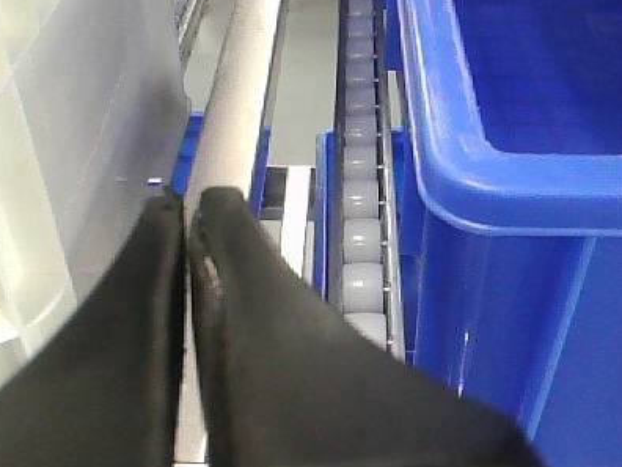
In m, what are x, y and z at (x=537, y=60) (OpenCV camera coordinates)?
(0.166, -0.127, 0.562)

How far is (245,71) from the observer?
0.549 m

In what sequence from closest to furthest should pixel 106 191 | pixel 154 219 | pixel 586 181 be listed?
pixel 154 219, pixel 586 181, pixel 106 191

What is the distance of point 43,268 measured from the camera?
0.850ft

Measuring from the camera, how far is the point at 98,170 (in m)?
0.359

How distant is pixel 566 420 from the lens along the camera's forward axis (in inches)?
10.74

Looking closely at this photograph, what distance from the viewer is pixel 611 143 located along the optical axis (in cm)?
48.1

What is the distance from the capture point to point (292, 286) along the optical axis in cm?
8.8

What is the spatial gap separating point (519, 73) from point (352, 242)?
0.718ft

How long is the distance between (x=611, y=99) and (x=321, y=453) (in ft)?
1.639

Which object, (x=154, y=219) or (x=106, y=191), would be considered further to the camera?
(x=106, y=191)

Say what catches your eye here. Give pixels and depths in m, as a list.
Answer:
- blue bin [599,169]: 0.197 m
- roller track [360,184]: 0.458 m

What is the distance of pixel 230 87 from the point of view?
53.2cm

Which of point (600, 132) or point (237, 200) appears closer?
point (237, 200)

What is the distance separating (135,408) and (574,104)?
0.503 m

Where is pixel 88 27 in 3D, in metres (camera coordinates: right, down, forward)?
(-0.094, -0.087, 0.324)

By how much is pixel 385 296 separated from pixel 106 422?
0.337 meters

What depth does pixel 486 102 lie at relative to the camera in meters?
0.543
